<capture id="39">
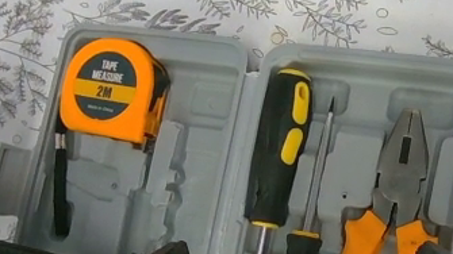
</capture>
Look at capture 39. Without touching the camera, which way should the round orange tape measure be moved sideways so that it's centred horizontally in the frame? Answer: Right
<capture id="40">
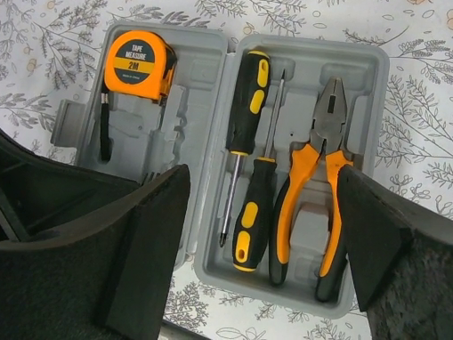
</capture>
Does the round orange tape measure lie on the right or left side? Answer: Left
